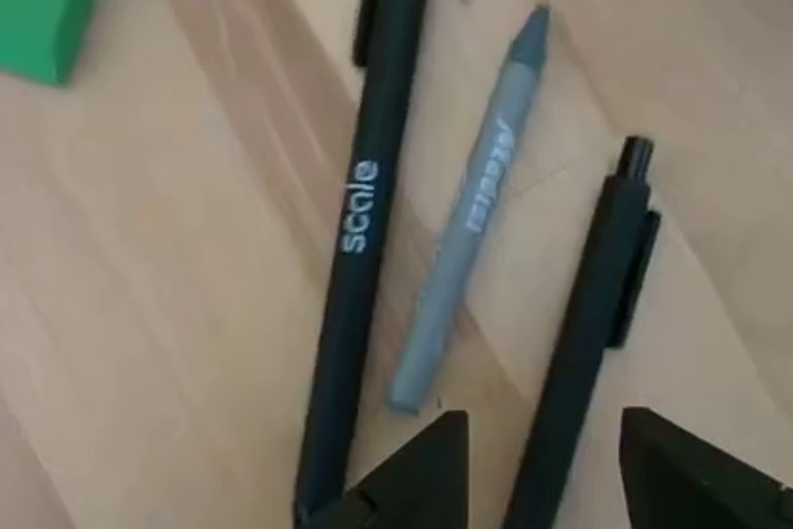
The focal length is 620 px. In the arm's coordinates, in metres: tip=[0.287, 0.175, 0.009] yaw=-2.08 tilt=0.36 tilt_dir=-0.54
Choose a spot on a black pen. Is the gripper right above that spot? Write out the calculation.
Black pen: pixel (587, 344)
Spot straight below the gripper: (536, 420)
Error right in the image ~ 0.010 m
Error up in the image ~ 0.016 m
Image right, in the arm's axes = (cos(yaw), sin(yaw)) = (cos(-2.08), sin(-2.08)) = (-0.487, -0.873)
Image up, in the arm's axes = (-sin(yaw), cos(yaw)) = (0.873, -0.487)
Move = error right * image right + error up * image up = 0.010 * (-0.487, -0.873) + 0.016 * (0.873, -0.487) = (0.009, -0.017) m
New position = tip + move = (0.287, 0.175) + (0.009, -0.017) = (0.296, 0.158) m
Distance to move = sqrt(0.009**2 + (-0.017)**2) = 0.019 m
Lined up (within 0.02 m)? 0.019 < 0.02, so yes
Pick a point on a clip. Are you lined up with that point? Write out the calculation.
Clip: pixel (638, 276)
Spot straight below the gripper: (536, 420)
Error right in the image ~ 0.021 m
Error up in the image ~ 0.029 m
Image right, in the arm's axes = (cos(yaw), sin(yaw)) = (cos(-2.08), sin(-2.08)) = (-0.487, -0.873)
Image up, in the arm's axes = (-sin(yaw), cos(yaw)) = (0.873, -0.487)
Move = error right * image right + error up * image up = 0.021 * (-0.487, -0.873) + 0.029 * (0.873, -0.487) = (0.015, -0.032) m
New position = tip + move = (0.287, 0.175) + (0.015, -0.032) = (0.302, 0.143) m
Distance to move = sqrt(0.015**2 + (-0.032)**2) = 0.035 m
Lined up (within 0.02 m)? 0.035 >= 0.02, so no
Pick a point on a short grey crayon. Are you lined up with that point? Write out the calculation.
Short grey crayon: pixel (472, 207)
Spot straight below the gripper: (536, 420)
Error right in the image ~ -0.013 m
Error up in the image ~ 0.042 m
Image right, in the arm's axes = (cos(yaw), sin(yaw)) = (cos(-2.08), sin(-2.08)) = (-0.487, -0.873)
Image up, in the arm's axes = (-sin(yaw), cos(yaw)) = (0.873, -0.487)
Move = error right * image right + error up * image up = -0.013 * (-0.487, -0.873) + 0.042 * (0.873, -0.487) = (0.043, -0.009) m
New position = tip + move = (0.287, 0.175) + (0.043, -0.009) = (0.330, 0.166) m
Distance to move = sqrt(0.043**2 + (-0.009)**2) = 0.044 m
Lined up (within 0.02 m)? 0.044 >= 0.02, so no
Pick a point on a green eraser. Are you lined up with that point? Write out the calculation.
Green eraser: pixel (33, 23)
Spot straight below the gripper: (536, 420)
Error right in the image ~ -0.102 m
Error up in the image ~ 0.080 m
Image right, in the arm's axes = (cos(yaw), sin(yaw)) = (cos(-2.08), sin(-2.08)) = (-0.487, -0.873)
Image up, in the arm's axes = (-sin(yaw), cos(yaw)) = (0.873, -0.487)
Move = error right * image right + error up * image up = -0.102 * (-0.487, -0.873) + 0.080 * (0.873, -0.487) = (0.120, 0.050) m
New position = tip + move = (0.287, 0.175) + (0.120, 0.050) = (0.407, 0.225) m
Distance to move = sqrt(0.120**2 + 0.050**2) = 0.130 m
Lined up (within 0.02 m)? 0.130 >= 0.02, so no
